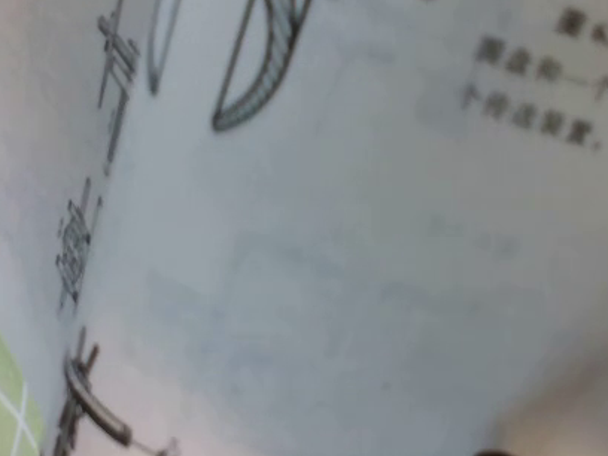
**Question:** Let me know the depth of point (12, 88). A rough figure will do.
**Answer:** Approximately 10 in

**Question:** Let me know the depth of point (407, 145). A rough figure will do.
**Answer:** Approximately 4 in

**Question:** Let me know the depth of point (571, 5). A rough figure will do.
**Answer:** Approximately 4 in

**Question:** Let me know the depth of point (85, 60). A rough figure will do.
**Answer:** Approximately 9 in

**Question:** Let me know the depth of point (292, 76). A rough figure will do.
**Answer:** Approximately 4 in

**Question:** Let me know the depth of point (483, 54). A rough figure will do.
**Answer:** Approximately 4 in

